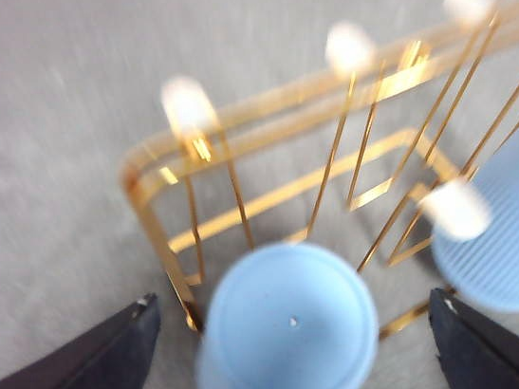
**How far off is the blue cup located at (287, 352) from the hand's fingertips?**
About 2.6 centimetres straight-line.

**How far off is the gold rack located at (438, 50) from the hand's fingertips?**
About 39.2 centimetres straight-line.

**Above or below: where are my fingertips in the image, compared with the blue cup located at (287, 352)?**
The fingertips appear above the blue cup located at (287, 352) in the image.

